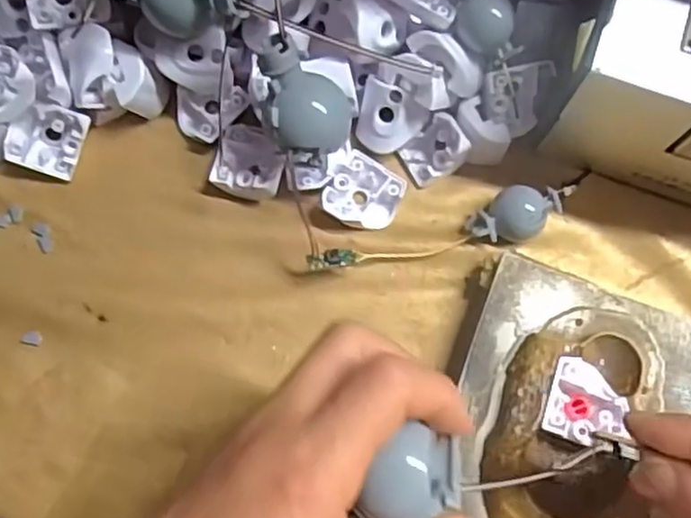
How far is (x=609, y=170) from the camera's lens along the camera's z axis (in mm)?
320

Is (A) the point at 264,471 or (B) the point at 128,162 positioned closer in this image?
(A) the point at 264,471

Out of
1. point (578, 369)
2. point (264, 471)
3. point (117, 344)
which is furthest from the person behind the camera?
point (117, 344)

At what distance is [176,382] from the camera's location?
29.5 centimetres

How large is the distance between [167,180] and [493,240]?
0.152 meters

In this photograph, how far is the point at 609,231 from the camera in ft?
1.042

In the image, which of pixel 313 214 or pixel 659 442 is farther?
pixel 313 214

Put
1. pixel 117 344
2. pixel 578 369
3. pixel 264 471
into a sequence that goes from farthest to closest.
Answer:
pixel 117 344
pixel 578 369
pixel 264 471

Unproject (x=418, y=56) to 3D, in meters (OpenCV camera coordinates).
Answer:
(0.032, -0.088, 0.301)

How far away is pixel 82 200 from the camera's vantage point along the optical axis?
0.320m

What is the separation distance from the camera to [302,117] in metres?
0.283

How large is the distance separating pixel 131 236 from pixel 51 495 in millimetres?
114

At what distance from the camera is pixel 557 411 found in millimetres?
267

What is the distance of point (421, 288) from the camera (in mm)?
310

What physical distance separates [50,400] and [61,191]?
0.312 feet

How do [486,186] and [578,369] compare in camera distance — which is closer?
[578,369]

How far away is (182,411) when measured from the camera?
293 millimetres

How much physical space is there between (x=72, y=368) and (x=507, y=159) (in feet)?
0.709

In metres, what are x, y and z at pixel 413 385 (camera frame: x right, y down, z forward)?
(0.020, 0.036, 0.197)

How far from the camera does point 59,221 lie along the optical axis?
317 millimetres

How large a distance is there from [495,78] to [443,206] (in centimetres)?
6.2

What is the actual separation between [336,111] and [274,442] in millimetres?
151

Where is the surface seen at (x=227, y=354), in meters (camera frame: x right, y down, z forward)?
(-0.051, 0.041, 0.299)
